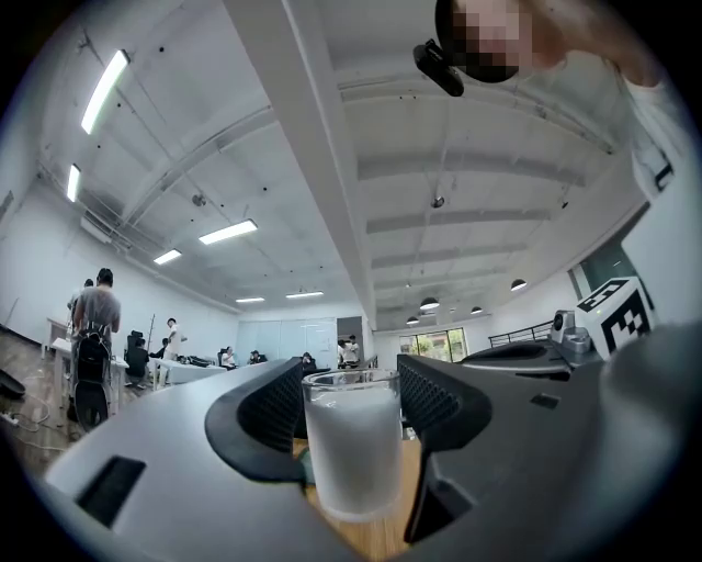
How far away from the viewer does the spot at (272, 163) sit?
Options: 2.1 m | 4.4 m
2.1 m

How far away does the spot at (363, 186) sit from the point where this was shot?
Options: 0.6 m | 5.9 m | 2.7 m | 1.3 m
2.7 m

what is distance of the spot at (326, 268) to the camera
Options: 3.4 m | 2.1 m | 8.4 m | 5.3 m
5.3 m

How far back from the lens is the spot at (391, 308)?
Options: 7.7 m | 16.6 m
7.7 m

